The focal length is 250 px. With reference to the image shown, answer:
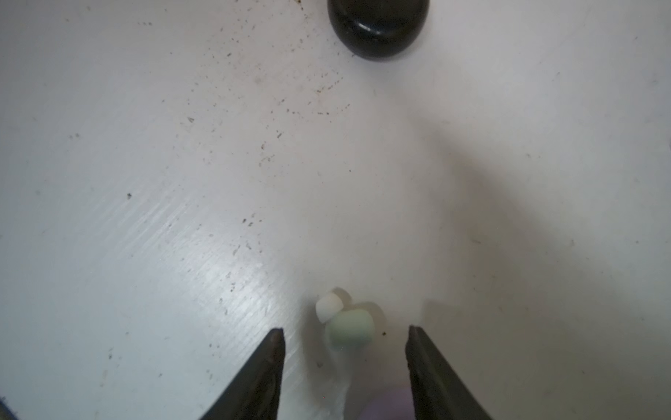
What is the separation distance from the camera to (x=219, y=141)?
12.1 cm

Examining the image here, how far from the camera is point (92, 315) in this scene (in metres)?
0.12

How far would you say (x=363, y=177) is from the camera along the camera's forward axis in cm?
12.0

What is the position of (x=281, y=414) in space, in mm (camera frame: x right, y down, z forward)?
(-23, 84, 113)

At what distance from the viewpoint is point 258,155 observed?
0.395 ft

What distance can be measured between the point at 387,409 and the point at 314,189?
9.7 cm

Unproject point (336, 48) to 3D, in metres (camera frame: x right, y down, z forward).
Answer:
(0.001, -0.078, 0.125)

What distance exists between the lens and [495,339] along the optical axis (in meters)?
0.12

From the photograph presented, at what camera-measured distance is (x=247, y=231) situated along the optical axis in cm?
11.8

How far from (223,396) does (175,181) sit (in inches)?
3.62

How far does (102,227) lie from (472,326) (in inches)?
6.93

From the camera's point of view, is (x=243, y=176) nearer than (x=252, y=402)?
No

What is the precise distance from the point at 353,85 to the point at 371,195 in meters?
0.05

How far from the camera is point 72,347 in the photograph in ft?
0.37

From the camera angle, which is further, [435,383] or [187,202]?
[187,202]

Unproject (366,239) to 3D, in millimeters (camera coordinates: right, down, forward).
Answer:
(15, 13, 118)

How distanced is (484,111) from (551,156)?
4.1 cm

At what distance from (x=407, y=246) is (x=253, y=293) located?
0.07 metres

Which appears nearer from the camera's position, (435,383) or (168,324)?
(435,383)

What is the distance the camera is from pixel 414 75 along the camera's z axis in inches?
4.89

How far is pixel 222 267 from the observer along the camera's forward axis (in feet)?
0.38
